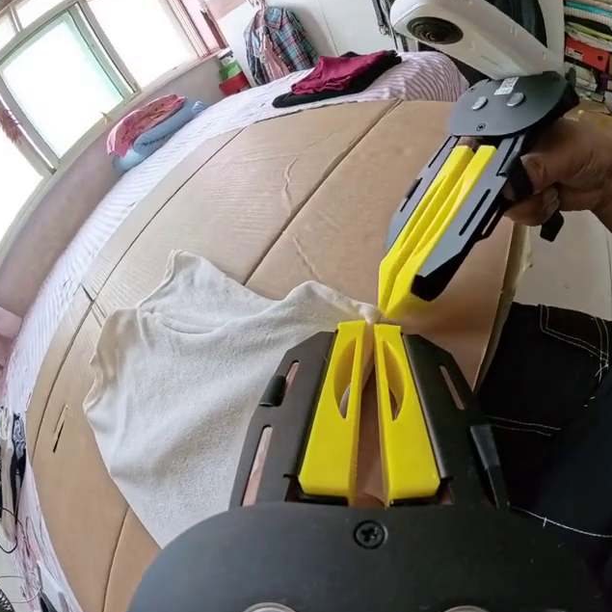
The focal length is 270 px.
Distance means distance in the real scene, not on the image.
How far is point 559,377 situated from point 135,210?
1.19 metres

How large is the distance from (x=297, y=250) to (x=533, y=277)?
1066 mm

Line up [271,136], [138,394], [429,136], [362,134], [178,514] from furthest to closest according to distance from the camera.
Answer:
[271,136], [362,134], [429,136], [138,394], [178,514]

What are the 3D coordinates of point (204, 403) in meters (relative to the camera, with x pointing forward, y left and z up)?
(0.257, 0.104, -0.094)

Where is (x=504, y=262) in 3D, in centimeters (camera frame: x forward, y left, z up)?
(22.4, -19.6, 4.8)

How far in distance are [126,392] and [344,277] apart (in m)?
0.33

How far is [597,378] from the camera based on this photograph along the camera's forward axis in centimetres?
15.1

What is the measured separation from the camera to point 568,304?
0.74 metres

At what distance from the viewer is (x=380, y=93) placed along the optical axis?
2.013 feet

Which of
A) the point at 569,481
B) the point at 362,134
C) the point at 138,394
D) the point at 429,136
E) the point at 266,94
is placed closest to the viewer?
the point at 569,481

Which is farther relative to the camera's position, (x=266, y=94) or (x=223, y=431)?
(x=266, y=94)

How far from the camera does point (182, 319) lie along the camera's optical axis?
34.1 centimetres

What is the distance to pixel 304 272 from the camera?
0.32 metres

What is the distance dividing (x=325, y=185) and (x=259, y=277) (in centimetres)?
18.4

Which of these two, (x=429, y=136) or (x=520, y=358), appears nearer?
(x=520, y=358)

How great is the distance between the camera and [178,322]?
1.085ft

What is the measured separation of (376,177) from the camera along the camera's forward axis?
37.1 cm

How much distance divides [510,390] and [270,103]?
4.386ft

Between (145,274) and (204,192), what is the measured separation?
9.43 inches

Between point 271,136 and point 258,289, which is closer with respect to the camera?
point 258,289

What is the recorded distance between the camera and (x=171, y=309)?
36.6cm

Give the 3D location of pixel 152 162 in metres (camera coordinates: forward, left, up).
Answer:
(1.478, 0.996, 0.893)

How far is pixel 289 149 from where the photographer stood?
1.804 feet
